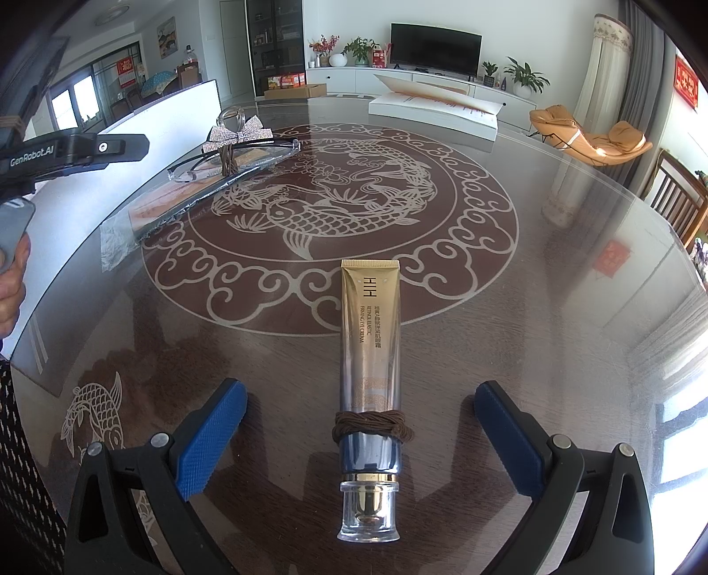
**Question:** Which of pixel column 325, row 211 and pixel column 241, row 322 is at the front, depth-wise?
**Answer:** pixel column 241, row 322

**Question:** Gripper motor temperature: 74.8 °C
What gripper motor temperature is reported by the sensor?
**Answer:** The reported gripper motor temperature is 74.8 °C.

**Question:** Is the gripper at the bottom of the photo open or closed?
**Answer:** The gripper is open.

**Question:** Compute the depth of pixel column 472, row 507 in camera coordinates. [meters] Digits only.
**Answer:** 0.083

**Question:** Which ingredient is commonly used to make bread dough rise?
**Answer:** Yeast.

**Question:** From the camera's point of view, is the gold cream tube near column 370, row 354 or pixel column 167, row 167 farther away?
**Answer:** pixel column 167, row 167

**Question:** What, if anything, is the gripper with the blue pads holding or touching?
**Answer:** The gripper is not holding or touching anything.

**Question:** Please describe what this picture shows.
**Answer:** The picture shows a gold and silver cosmetic tube with a brown band around it lying on a glossy, decorated dark table between two blue-padded gripper jaws, with a living area containing a television and plants in the background.

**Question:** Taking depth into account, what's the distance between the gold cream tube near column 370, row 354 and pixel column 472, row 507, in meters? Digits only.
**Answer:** 0.083

